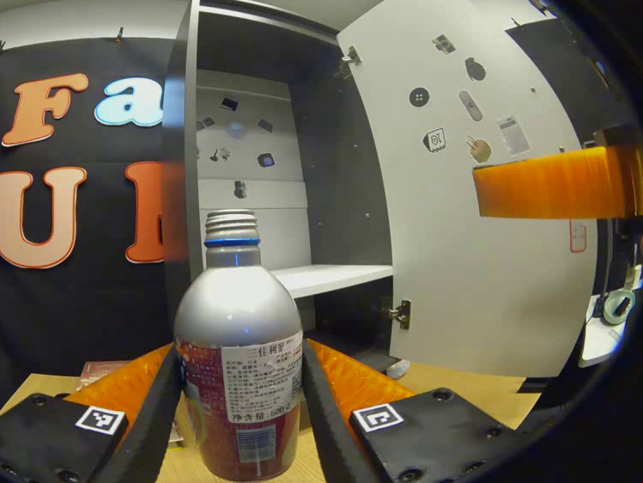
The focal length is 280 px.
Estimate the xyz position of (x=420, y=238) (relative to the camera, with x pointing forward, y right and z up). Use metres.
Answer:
(0.441, 0.167, 0.003)

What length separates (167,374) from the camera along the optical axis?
0.095 metres

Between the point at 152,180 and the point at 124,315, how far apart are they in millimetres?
420

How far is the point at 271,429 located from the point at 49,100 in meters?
1.005

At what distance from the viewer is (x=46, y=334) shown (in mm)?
409

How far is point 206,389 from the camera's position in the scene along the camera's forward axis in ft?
0.310

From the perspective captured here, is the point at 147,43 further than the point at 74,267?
Yes

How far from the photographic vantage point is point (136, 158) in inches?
23.28

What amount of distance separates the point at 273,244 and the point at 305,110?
0.413 m

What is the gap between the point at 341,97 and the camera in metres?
0.552

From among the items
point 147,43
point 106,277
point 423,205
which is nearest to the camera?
point 423,205

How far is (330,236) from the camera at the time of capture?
2.101 ft

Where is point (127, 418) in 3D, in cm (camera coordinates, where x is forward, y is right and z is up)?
(5.9, -5.8, -7.4)

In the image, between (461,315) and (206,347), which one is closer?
(206,347)

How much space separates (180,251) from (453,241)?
388 millimetres

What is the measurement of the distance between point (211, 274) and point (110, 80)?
3.084 ft

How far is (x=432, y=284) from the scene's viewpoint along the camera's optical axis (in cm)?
42.3

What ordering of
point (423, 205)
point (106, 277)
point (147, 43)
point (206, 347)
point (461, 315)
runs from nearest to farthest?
1. point (206, 347)
2. point (461, 315)
3. point (423, 205)
4. point (106, 277)
5. point (147, 43)

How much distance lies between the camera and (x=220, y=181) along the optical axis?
22.43 inches

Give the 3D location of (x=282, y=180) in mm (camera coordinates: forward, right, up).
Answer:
(672, -93, 175)

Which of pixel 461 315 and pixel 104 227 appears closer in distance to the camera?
pixel 461 315

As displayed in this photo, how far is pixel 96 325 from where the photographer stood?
501 mm
